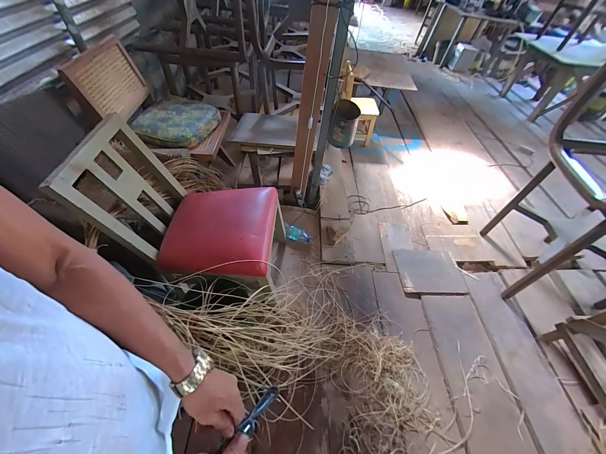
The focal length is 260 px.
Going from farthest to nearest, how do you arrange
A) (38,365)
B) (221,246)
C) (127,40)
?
(127,40)
(221,246)
(38,365)

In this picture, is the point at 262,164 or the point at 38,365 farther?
the point at 262,164

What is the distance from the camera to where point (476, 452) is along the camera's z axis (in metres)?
1.030

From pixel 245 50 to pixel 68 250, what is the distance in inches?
73.40

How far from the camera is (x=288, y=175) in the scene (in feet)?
6.239

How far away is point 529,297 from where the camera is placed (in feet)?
5.050

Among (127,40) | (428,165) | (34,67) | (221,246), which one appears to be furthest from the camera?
(428,165)

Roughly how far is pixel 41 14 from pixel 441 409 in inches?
101.06

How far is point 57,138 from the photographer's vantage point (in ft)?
3.401

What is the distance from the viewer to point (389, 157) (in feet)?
7.321

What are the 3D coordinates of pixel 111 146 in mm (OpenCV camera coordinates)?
(-718, -304, 962)

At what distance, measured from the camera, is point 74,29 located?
4.426 feet

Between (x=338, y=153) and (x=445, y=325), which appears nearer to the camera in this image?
(x=445, y=325)

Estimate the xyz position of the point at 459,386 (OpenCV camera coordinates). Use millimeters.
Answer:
(711, 726, 1166)

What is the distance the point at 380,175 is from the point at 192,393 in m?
1.937

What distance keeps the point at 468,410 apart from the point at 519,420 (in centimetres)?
22.8

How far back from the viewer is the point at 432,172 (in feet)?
6.997

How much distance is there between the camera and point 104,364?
284 millimetres

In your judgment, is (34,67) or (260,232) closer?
(260,232)

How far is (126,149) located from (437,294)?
5.489ft

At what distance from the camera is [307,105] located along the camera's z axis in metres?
1.579

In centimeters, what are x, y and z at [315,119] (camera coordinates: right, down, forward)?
(8.0, -67.9, 161.5)

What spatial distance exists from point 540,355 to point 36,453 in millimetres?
1799
